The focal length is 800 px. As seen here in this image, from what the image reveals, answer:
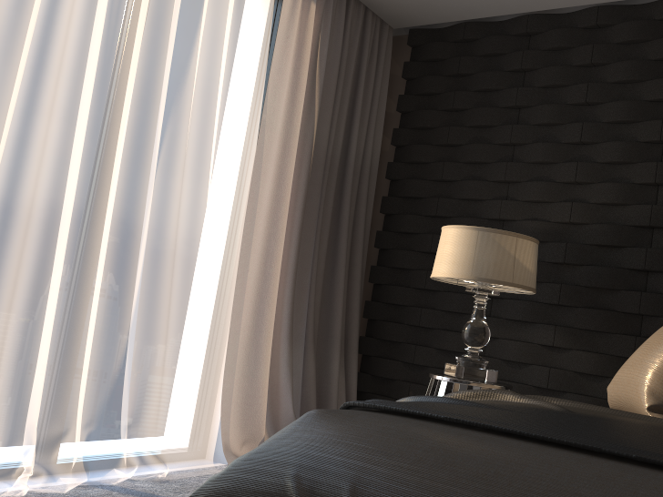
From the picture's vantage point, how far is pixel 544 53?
4.00 metres

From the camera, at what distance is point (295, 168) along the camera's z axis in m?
4.05

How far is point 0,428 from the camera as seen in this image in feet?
9.74

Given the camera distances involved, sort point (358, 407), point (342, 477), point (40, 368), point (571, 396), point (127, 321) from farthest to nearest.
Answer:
point (571, 396) → point (127, 321) → point (40, 368) → point (358, 407) → point (342, 477)

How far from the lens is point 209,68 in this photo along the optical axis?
11.8ft

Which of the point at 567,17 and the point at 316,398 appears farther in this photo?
the point at 316,398

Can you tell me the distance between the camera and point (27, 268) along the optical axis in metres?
2.97

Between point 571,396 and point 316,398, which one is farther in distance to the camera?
point 316,398

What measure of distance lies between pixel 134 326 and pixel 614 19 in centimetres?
261

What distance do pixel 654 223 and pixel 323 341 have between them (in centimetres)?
181

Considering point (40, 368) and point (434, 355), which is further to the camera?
point (434, 355)

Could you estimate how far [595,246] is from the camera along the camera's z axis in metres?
3.63

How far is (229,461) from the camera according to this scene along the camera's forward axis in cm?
379

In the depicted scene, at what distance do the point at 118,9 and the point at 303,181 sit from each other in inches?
48.2

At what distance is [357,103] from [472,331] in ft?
5.34

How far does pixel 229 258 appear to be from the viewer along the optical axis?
3783mm

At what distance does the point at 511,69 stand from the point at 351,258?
4.41ft

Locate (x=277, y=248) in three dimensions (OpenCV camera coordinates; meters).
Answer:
(-0.25, 0.00, 3.93)

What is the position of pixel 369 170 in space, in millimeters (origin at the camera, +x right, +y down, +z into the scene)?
(216, -440, 4544)

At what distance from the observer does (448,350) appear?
162 inches

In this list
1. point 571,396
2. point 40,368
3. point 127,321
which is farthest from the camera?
point 571,396

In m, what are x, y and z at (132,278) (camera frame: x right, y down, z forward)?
(-0.77, 0.12, 3.29)

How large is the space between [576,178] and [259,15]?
1.69 metres
